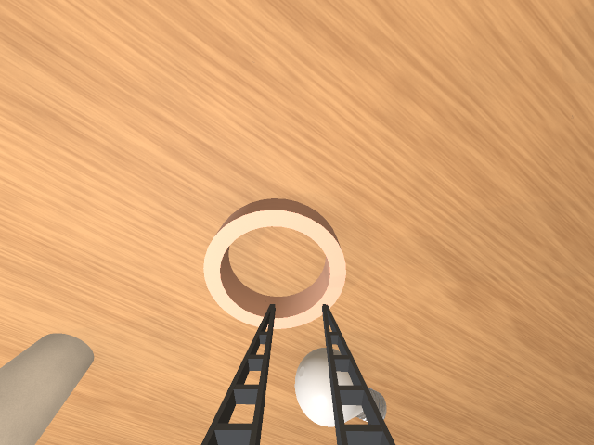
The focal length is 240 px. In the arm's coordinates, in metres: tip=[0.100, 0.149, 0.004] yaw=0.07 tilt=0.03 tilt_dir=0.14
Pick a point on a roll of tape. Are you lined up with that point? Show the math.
Roll of tape: pixel (256, 302)
Spot straight below the gripper: (297, 269)
Error right in the image: about -0.033 m
Error up in the image: about -0.023 m
Image right, in the arm's axes = (cos(yaw), sin(yaw)) = (cos(0.07), sin(0.07)) = (0.998, 0.070)
Image up, in the arm's axes = (-sin(yaw), cos(yaw)) = (-0.070, 0.998)
Move = error right * image right + error up * image up = -0.033 * (0.998, 0.070) + (-0.023) * (-0.070, 0.998) = (-0.031, -0.025) m
New position = tip + move = (0.100, 0.149) + (-0.031, -0.025) = (0.069, 0.124) m
Length of the move = sqrt((-0.031)^2 + (-0.025)^2) = 0.040 m
Lined up (within 0.02 m)? 0.040 >= 0.02, so no
